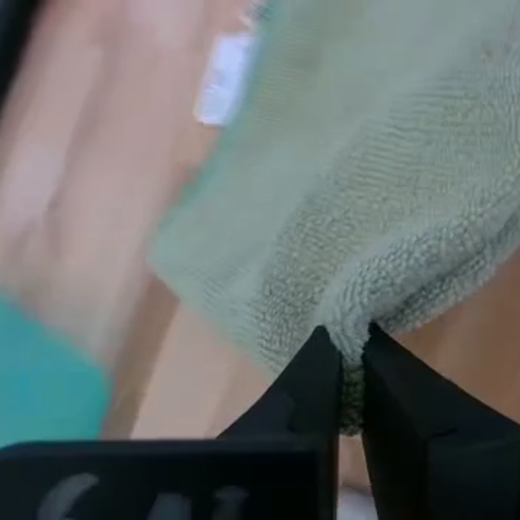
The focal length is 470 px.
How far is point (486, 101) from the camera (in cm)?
12.1
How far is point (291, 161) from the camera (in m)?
0.212
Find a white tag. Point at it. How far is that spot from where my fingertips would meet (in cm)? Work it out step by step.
Where the fingertips would meet: at (343, 347), depth ~ 11.0 cm
White tag: at (230, 58), depth ~ 25.0 cm
Ahead = object depth - fingertip depth = 25.0 - 11.0 = 14.0 cm
Right of the fingertips ~ -4.8 cm
Down from the fingertips ~ -13.0 cm
Distance = sqrt(ahead**2 + right**2 + down**2) = sqrt(14.0**2 + (-4.8)**2 + (-13.0)**2) = 19.7 cm
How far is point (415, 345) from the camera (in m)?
0.182
